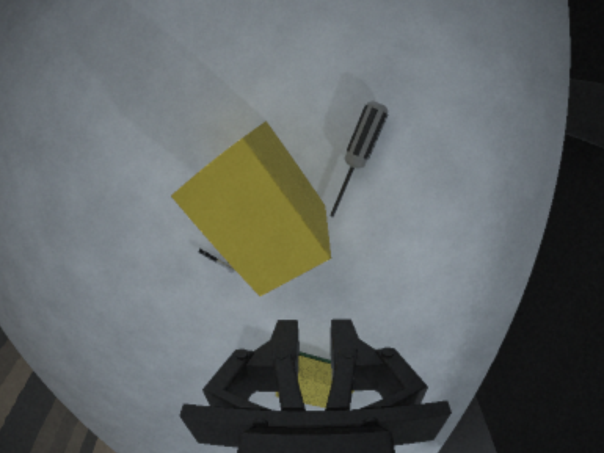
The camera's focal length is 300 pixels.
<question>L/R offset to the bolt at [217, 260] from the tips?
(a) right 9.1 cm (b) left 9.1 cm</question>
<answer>(b)</answer>
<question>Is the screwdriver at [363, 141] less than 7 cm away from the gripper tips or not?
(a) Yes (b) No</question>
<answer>(b)</answer>
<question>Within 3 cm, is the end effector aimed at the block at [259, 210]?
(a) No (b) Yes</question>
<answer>(a)</answer>
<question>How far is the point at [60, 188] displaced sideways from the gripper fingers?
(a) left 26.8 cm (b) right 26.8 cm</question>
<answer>(a)</answer>
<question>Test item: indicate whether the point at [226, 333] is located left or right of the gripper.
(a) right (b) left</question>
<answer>(b)</answer>
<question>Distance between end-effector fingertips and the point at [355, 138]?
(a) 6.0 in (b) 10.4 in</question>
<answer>(a)</answer>
